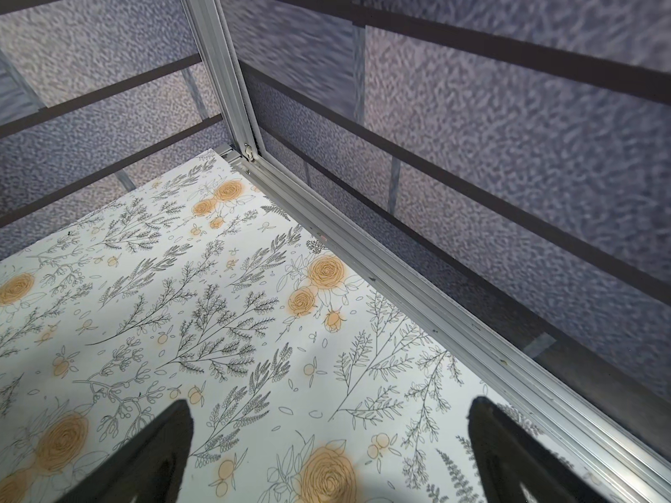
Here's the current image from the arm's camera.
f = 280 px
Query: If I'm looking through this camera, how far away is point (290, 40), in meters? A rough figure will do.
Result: 0.32
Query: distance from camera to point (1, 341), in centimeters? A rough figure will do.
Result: 28
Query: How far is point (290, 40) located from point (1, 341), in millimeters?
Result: 432
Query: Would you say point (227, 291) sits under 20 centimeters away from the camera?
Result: No
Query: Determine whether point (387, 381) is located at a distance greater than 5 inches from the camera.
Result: Yes
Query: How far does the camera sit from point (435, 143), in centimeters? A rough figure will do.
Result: 25
